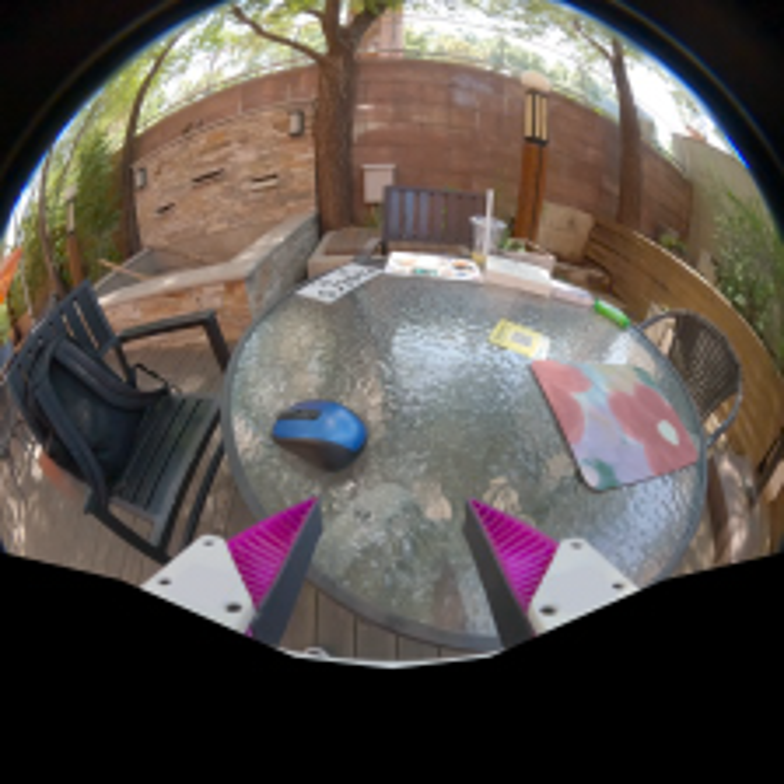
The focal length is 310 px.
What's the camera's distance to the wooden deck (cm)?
72.1
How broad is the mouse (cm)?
5.7
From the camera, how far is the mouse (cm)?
25.5
